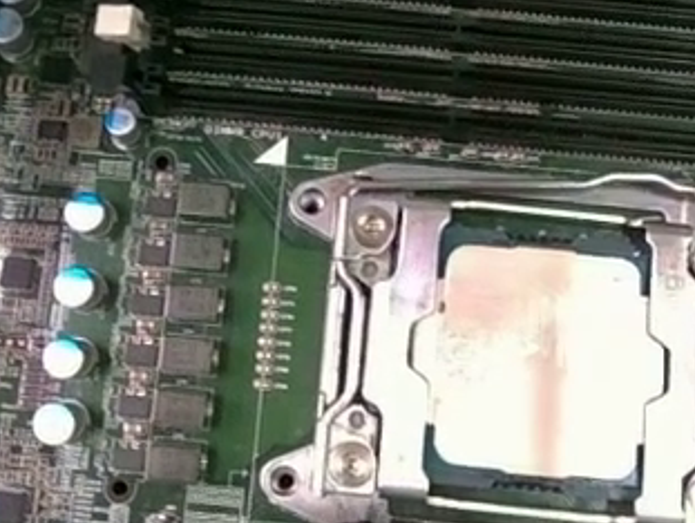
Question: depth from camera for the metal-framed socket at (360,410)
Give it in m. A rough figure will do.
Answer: 0.18 meters.

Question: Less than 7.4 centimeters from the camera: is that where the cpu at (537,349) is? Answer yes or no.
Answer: No.

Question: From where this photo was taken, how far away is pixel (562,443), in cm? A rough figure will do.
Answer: 17 centimeters.

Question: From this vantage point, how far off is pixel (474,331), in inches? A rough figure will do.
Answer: 7 inches.

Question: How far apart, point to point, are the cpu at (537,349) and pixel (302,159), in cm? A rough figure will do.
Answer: 6 centimeters.

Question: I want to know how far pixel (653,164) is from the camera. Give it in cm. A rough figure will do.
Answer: 19 centimeters.

